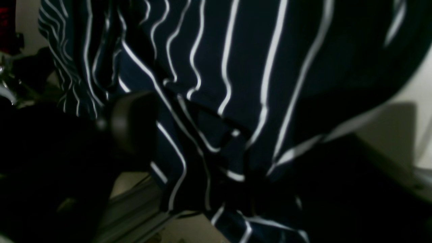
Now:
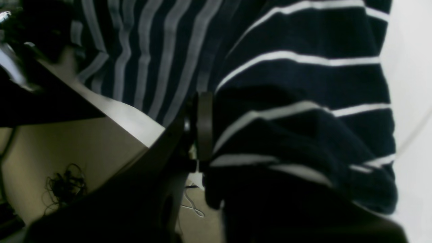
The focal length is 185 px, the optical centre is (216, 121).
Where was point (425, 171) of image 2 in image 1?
out of view
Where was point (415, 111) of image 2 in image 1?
out of view
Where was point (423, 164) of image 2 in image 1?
out of view
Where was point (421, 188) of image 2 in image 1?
out of view
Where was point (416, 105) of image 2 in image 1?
out of view
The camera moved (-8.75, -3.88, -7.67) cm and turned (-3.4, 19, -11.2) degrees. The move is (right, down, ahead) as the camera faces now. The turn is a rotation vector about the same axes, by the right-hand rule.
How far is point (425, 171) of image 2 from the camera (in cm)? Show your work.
Same point in image 1: out of view, so can't triangulate
Depth by eye ~ 15.5 cm
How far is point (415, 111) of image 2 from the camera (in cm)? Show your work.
Same point in image 1: out of view, so can't triangulate
Depth by eye ~ 14.9 cm
